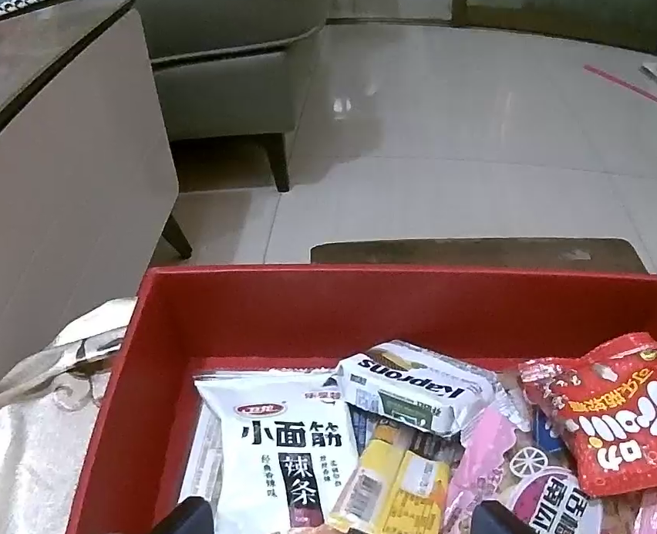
### For this image, determine the depth of the surface at (x=384, y=505).
Options: 0.117 meters | 0.210 meters
0.210 meters

### Is the surface at (x=274, y=258) nearer the camera than the surface at (x=480, y=69), or is it the reverse?
Options: the surface at (x=274, y=258) | the surface at (x=480, y=69)
the surface at (x=274, y=258)

### Quick one: how much further out is the surface at (x=108, y=52) than the surface at (x=383, y=369)?
Options: 0.481 meters | 0.258 meters
0.258 meters

### Distance from the surface at (x=274, y=258) to the surface at (x=288, y=482)?
Options: 1.256 meters | 0.623 meters
0.623 meters

### Report the point-to-point distance between the surface at (x=384, y=505) and the surface at (x=480, y=69).
Options: 0.288 meters | 1.345 meters | 0.623 meters
1.345 meters

### Which of the surface at (x=288, y=482) and the surface at (x=435, y=220) is at the front, depth-wise?
Options: the surface at (x=435, y=220) | the surface at (x=288, y=482)
the surface at (x=288, y=482)

### How far is the surface at (x=435, y=220) located from the surface at (x=108, y=52)?
Options: 0.310 meters | 0.176 meters | 0.547 meters
0.547 meters

